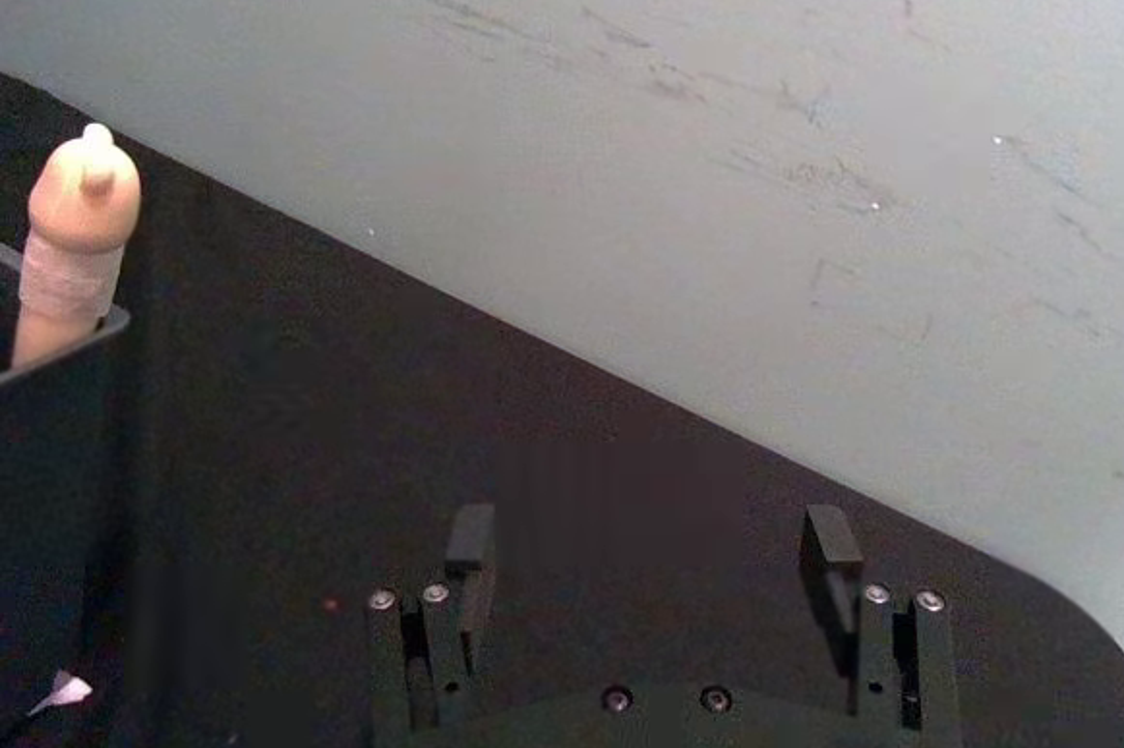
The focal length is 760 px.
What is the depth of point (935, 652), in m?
0.125
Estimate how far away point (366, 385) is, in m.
0.375
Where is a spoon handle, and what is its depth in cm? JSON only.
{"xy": [78, 232], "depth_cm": 14.0}
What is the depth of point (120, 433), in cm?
30.3
